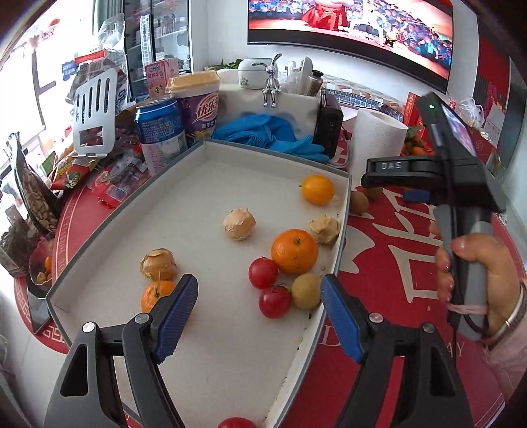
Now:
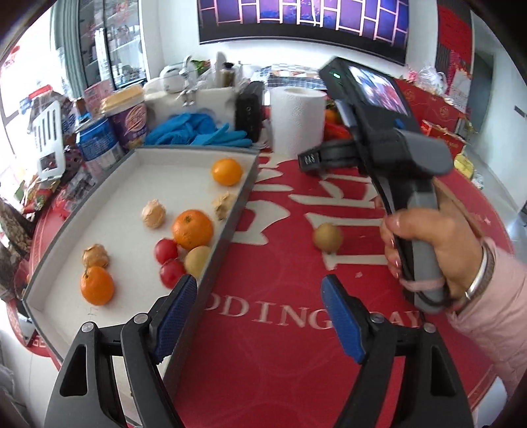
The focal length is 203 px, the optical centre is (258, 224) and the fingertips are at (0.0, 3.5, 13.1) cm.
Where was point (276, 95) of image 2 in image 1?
[365, 119]
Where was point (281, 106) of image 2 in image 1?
[368, 131]
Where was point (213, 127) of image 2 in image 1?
[292, 136]
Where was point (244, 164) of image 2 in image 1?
[336, 185]
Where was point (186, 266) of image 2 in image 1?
[294, 295]
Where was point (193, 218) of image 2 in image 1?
[303, 241]
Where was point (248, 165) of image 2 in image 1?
[341, 186]
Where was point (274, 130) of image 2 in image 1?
[355, 153]
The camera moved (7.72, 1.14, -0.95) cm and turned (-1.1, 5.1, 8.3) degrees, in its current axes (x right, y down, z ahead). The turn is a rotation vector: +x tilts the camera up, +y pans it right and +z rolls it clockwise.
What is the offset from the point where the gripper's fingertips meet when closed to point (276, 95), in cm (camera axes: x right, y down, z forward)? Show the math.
In image 1: (365, 119)
Lens distortion: too large to triangulate
Estimated depth ≈ 23.0 cm
Right of the camera ≈ 2.4 cm
Down from the camera ≈ -17.1 cm
From the fingertips = (right, down, depth) - fingertips = (2.4, -17.1, 23.0) - (0.0, 3.5, 13.1) = (2.4, -20.6, 9.9) cm
Between the fingers? no
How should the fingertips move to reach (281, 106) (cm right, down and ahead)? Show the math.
In image 1: (368, 131)
Lens distortion: too large to triangulate
Estimated depth ≈ 23.6 cm
Right of the camera ≈ 3.0 cm
Down from the camera ≈ -15.7 cm
From the fingertips = (right, down, depth) - fingertips = (3.0, -15.7, 23.6) - (0.0, 3.5, 13.1) = (3.0, -19.2, 10.5) cm
Between the fingers? no
